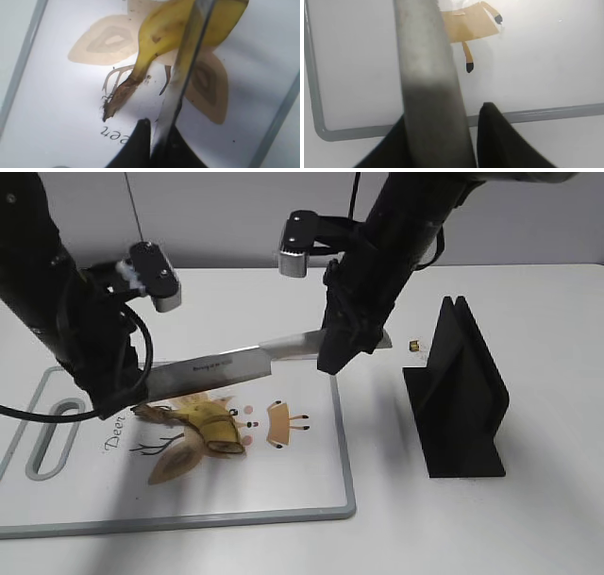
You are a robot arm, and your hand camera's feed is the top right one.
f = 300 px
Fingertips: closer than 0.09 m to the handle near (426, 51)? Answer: Yes
